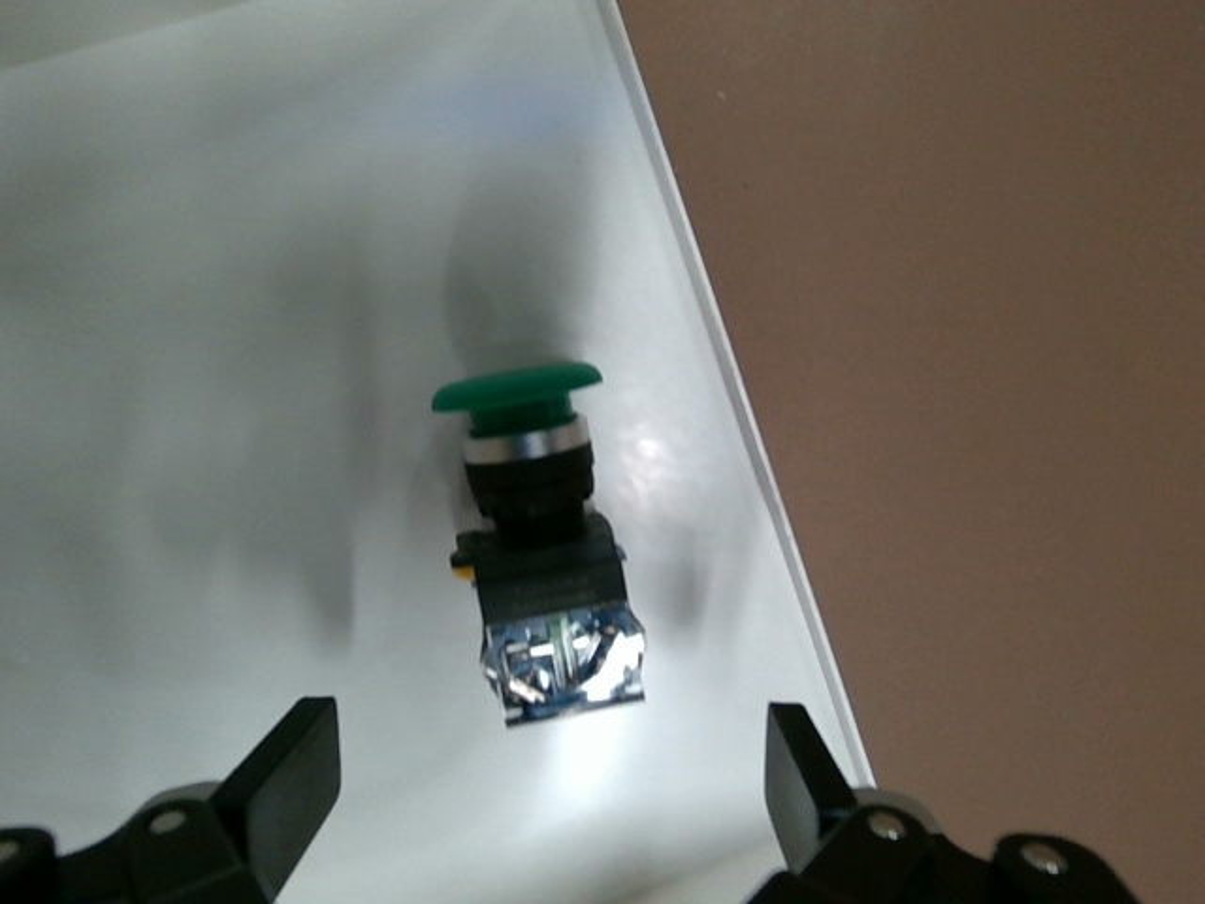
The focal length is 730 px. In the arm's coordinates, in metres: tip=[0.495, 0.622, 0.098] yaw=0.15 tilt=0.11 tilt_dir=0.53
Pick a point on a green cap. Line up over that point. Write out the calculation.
Green cap: at (524, 400)
Spot straight below the gripper: (557, 707)
Offset right in the picture ≈ -0.006 m
Offset up in the picture ≈ 0.073 m
Picture right, in the arm's axes = (cos(yaw), sin(yaw)) = (cos(0.15), sin(0.15)) = (0.989, 0.149)
Picture up, in the arm's axes = (-sin(yaw), cos(yaw)) = (-0.149, 0.989)
Move = offset right · picture right + offset up · picture up = -0.006 · (0.989, 0.149) + 0.073 · (-0.149, 0.989) = (-0.017, 0.071) m
Goal = tip + move = (0.495, 0.622) + (-0.017, 0.071) = (0.478, 0.693) m
Length of the move = √((-0.017)² + 0.071²) = 0.073 m
Lined up to begin with (within 0.02 m)? 0.073 ≥ 0.02, so no
